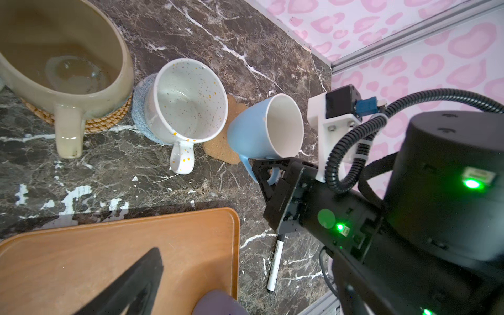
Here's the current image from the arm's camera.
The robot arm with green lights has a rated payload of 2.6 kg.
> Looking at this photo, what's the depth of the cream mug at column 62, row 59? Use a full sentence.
The estimated depth of the cream mug at column 62, row 59 from the camera is 21.0 cm.
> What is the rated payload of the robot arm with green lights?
2.6 kg
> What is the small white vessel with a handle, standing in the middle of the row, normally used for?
Drinking hot drinks
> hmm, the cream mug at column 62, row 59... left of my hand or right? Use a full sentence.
To reach the cream mug at column 62, row 59, the hand has to go left.
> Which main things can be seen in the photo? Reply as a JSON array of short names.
["large beige cup", "white mug", "light blue cup", "coasters", "orange-brown tray", "black robot arm", "marker pen", "marbled countertop", "pink patterned surface"]
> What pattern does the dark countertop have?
It has a marble-like pattern with pale, irregular veins running through it.
